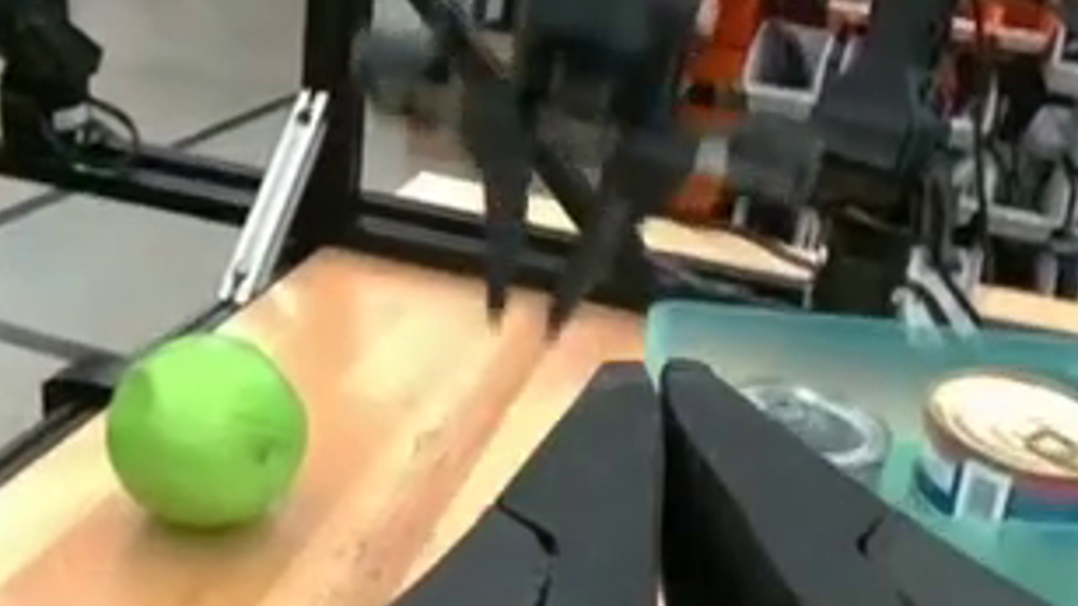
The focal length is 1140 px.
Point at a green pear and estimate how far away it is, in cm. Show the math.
Location: (208, 415)
Edges: (106, 430), (306, 430)
Span in pixels = 306 - 106 = 200 px
Physical span ≈ 8.0 cm
Depth = focal length * physical span / span in pixels = 1140 * 8.0 / 200 = 45.6 cm
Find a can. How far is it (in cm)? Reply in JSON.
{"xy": [1027, 450], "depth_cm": 47.6}
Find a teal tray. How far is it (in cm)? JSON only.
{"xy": [848, 355], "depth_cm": 61.4}
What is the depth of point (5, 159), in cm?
85.8
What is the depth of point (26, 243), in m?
2.651
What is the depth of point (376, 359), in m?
0.647
